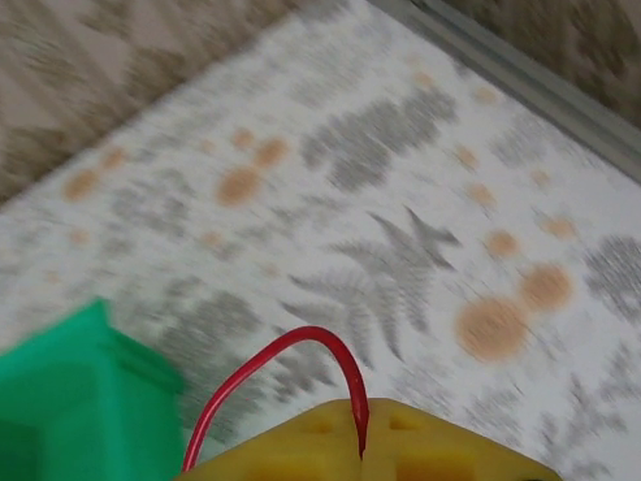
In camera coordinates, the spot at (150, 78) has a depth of 0.519 meters.
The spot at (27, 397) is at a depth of 0.332 meters.
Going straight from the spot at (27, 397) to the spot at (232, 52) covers 0.373 meters.
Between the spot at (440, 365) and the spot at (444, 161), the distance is 0.153 meters.
